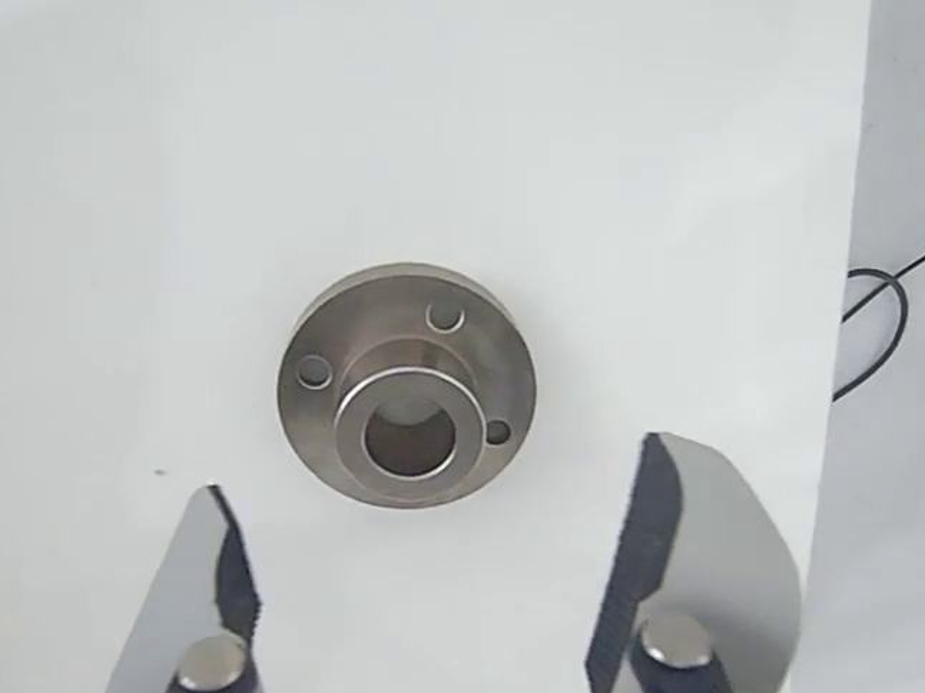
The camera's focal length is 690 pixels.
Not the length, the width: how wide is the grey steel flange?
0.053 meters.
